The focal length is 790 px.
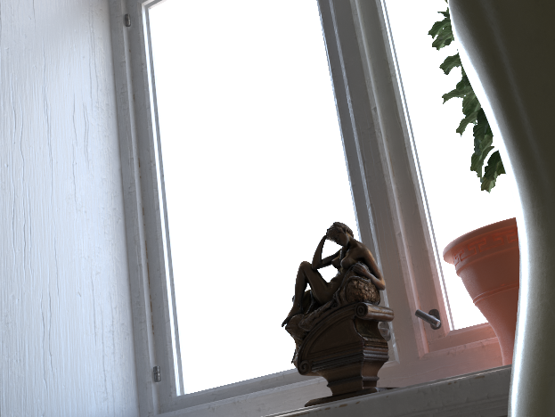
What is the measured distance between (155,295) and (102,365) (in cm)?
21

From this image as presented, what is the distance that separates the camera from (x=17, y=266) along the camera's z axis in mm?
1650

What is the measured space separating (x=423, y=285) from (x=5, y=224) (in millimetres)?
856

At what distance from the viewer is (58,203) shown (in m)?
1.79

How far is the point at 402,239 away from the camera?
1.54m

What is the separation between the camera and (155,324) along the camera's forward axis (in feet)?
6.16

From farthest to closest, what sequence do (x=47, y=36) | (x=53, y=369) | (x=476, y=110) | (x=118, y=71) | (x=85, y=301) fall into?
(x=118, y=71)
(x=47, y=36)
(x=85, y=301)
(x=53, y=369)
(x=476, y=110)

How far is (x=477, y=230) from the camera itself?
3.92 ft

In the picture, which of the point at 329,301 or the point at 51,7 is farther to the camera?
the point at 51,7

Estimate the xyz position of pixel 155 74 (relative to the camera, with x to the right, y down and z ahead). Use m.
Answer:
(-0.32, -0.35, 2.09)

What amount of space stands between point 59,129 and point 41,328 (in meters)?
0.47

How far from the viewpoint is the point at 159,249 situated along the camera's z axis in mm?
1917

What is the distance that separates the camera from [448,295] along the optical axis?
4.99ft

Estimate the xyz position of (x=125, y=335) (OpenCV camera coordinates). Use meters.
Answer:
(-0.35, 0.29, 1.85)

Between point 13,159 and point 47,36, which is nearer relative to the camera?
point 13,159

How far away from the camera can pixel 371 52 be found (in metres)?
1.68

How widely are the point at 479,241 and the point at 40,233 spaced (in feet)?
3.17

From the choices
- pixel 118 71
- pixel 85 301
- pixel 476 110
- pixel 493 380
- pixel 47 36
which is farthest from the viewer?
pixel 118 71

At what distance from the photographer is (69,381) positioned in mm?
1678

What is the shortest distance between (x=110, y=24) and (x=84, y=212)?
0.58 metres

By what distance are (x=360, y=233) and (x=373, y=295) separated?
0.23 m

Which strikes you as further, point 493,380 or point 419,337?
point 419,337

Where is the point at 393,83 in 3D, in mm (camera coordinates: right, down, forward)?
(244, -263, 1638)
